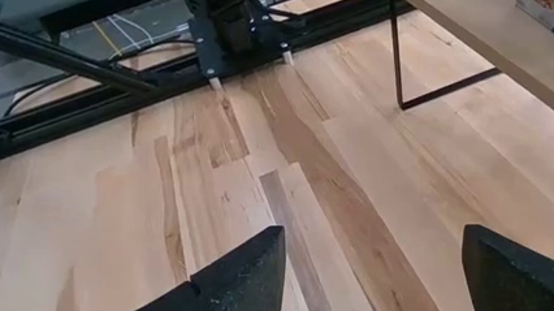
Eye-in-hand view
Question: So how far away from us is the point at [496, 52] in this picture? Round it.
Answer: Approximately 26 centimetres.

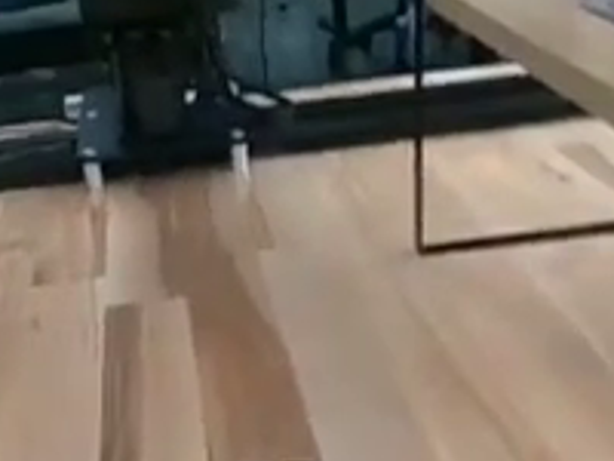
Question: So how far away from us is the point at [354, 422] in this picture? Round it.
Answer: Approximately 42 centimetres.

